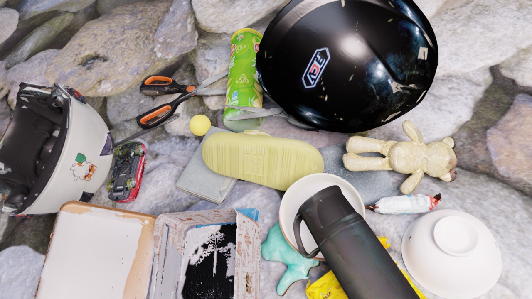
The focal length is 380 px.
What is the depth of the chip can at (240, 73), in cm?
72.5
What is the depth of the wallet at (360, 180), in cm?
58.8
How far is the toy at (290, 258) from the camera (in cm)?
53.7
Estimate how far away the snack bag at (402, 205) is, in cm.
52.3
